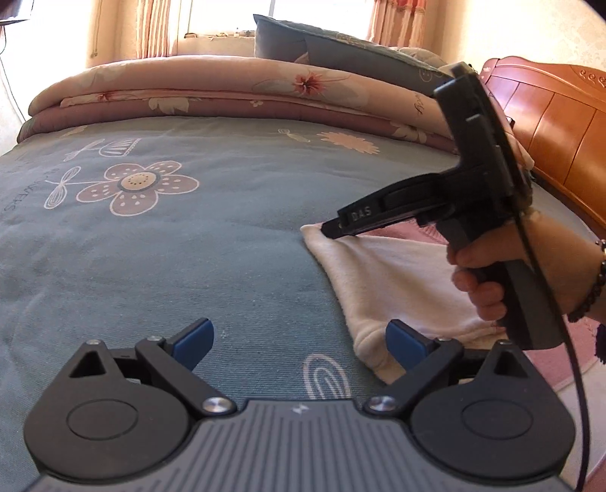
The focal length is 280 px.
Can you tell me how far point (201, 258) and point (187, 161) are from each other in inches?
9.73

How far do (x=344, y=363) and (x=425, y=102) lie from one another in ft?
2.730

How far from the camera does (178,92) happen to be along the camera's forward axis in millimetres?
662

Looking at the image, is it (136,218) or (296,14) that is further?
(296,14)

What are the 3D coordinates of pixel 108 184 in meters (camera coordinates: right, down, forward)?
(-0.268, -0.099, 0.321)

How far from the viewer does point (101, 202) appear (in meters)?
0.284

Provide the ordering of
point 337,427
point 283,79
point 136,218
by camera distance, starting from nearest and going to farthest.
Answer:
1. point 337,427
2. point 136,218
3. point 283,79

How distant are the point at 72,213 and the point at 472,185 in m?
0.392

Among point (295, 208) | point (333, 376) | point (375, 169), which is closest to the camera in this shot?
point (333, 376)

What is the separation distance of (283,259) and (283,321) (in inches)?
2.72

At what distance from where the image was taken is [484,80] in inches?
45.63

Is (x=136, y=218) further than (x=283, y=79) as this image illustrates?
No

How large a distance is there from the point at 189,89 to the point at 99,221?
0.608 m

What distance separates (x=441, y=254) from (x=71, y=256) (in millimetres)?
382

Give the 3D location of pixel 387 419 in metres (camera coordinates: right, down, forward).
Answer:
(0.020, 0.038, 0.055)

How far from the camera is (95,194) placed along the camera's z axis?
297mm

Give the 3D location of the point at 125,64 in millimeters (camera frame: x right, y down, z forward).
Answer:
(-535, -587, 594)

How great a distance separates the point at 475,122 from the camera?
4.46 inches

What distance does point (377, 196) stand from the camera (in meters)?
0.165

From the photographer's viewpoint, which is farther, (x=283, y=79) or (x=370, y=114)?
(x=370, y=114)

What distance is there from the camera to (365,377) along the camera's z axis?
0.165 m

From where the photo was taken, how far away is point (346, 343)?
185 mm

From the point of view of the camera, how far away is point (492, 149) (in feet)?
0.361
